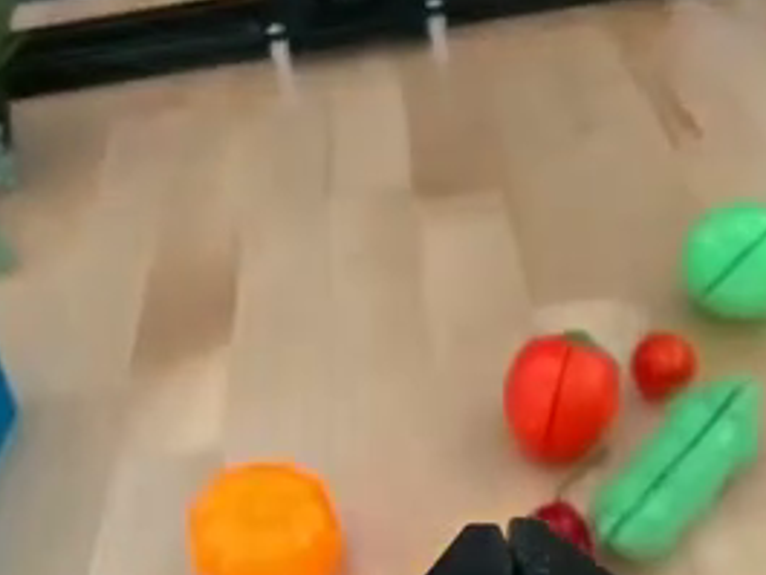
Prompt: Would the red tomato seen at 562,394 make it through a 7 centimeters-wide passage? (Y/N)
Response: Y

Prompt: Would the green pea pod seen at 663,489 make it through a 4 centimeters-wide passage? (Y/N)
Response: Y

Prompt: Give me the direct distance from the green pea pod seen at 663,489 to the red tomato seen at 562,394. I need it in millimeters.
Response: 52

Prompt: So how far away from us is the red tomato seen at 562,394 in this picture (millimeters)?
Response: 338

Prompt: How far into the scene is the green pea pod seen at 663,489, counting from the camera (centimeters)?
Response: 30.8

